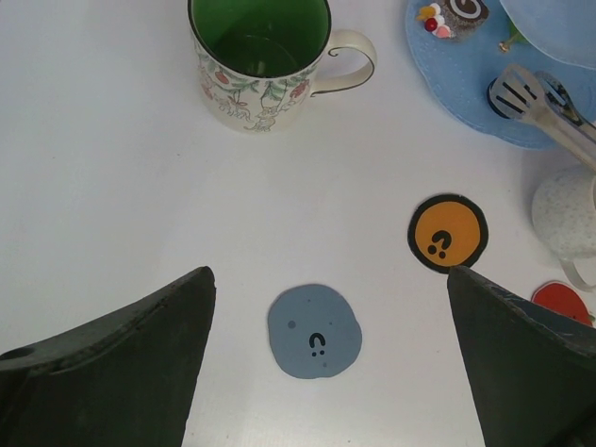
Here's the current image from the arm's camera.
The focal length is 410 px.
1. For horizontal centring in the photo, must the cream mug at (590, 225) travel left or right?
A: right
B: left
B
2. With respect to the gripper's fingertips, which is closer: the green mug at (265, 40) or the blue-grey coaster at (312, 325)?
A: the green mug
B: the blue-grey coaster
B
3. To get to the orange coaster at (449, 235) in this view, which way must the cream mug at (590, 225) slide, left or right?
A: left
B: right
A
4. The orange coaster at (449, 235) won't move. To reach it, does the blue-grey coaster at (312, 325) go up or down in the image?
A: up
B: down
A
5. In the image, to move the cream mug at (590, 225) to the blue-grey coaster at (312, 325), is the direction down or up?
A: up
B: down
B
